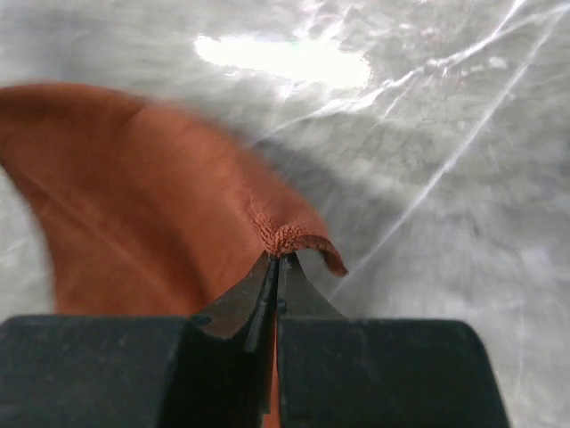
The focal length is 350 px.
**Taking depth into account, what's the distance between the spot at pixel x=195, y=287 and the spot at pixel x=325, y=16, in centimetres? Format: JSON**
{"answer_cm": 20.5}

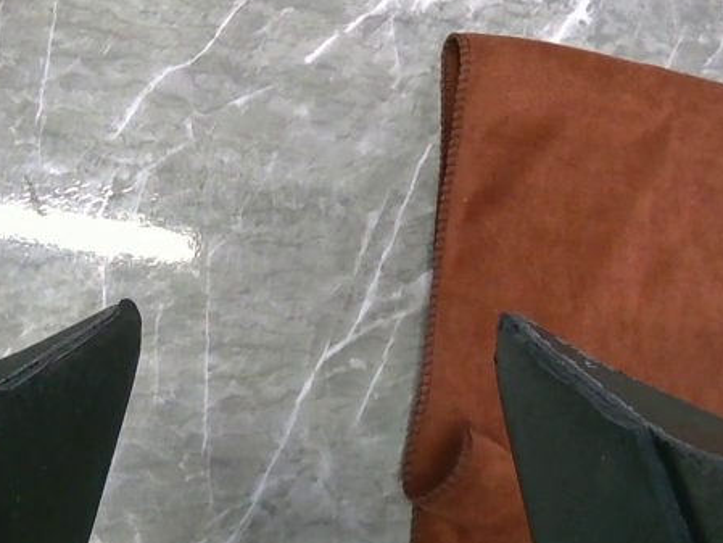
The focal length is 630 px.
**Taking depth into account, what's the distance between the spot at pixel x=311, y=120 and the spot at pixel x=681, y=258, in centimetres? Format: JSON**
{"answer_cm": 22.9}

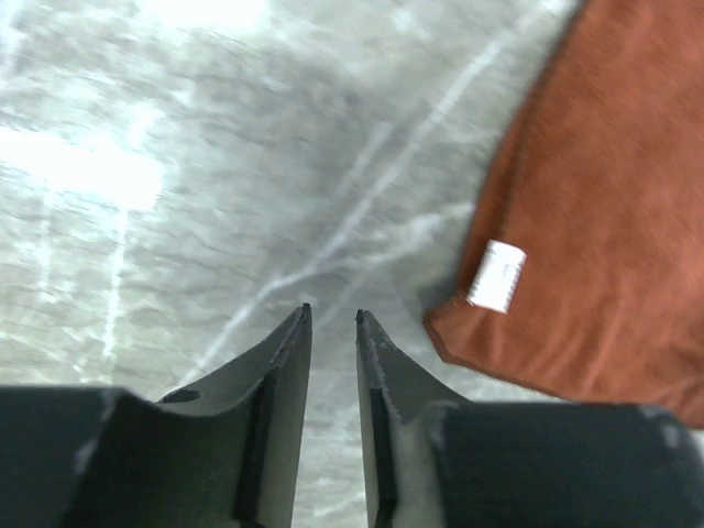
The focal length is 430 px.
**Taking depth into account, what's the distance between the spot at pixel x=532, y=96 and the spot at pixel x=387, y=400, in centimetres? Format: JSON**
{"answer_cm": 14.9}

